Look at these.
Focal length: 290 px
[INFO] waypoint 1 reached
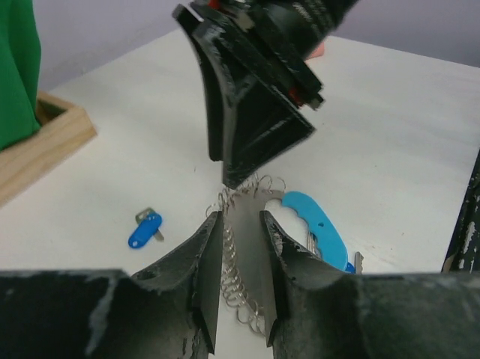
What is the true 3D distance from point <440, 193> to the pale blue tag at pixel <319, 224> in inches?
6.4 in.
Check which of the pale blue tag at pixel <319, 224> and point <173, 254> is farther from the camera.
The pale blue tag at pixel <319, 224>.
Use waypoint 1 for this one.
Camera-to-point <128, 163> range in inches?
16.4 in.
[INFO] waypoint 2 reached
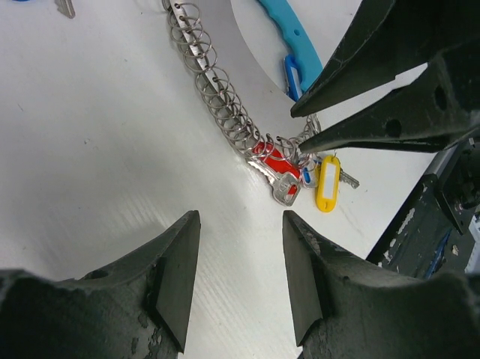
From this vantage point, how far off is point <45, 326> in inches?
1.5 in.
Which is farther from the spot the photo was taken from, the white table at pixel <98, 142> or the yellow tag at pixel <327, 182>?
The yellow tag.
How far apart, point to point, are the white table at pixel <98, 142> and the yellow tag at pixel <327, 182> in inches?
6.8 in.
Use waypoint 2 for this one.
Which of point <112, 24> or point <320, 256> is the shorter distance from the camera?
Point <320, 256>.
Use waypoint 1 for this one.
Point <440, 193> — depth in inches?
14.0 in.
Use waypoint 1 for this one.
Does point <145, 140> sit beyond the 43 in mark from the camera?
No.
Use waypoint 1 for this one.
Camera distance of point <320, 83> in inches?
7.5 in.
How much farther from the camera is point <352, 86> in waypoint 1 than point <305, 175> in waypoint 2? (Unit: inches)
11.4 in.
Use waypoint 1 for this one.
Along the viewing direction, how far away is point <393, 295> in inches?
1.3 in.
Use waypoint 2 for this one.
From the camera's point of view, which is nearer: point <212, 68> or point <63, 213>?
Point <63, 213>.
